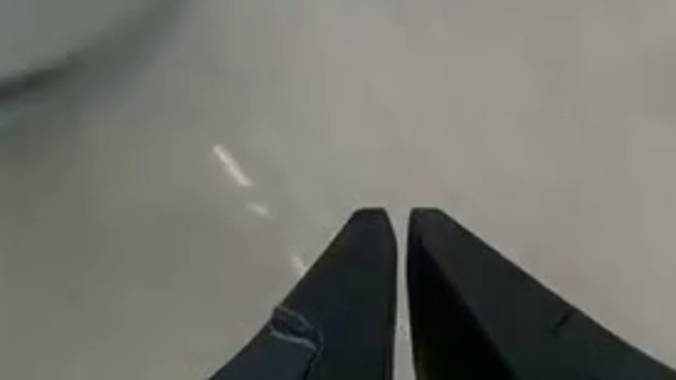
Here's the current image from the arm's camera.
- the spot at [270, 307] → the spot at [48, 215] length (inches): 2.0
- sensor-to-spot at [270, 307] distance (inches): 7.1
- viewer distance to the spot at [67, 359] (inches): 6.5
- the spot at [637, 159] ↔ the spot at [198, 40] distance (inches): 4.8
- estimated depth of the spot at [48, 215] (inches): 6.4
